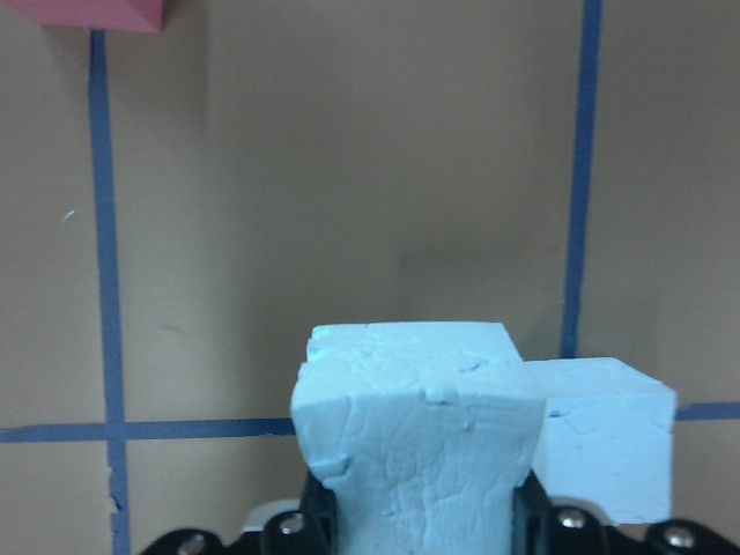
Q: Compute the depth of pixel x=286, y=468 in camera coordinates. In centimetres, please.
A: Roughly 28.9 centimetres.
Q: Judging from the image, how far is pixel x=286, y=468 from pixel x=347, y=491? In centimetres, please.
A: I'd say 17.1 centimetres.
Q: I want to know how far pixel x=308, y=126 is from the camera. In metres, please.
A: Around 0.267 metres.
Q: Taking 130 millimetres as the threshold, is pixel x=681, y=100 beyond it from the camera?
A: Yes.
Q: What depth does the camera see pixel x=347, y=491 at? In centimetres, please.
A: The camera is 13.1 centimetres from pixel x=347, y=491.
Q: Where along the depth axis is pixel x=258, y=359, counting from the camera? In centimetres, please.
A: That's 28.1 centimetres.
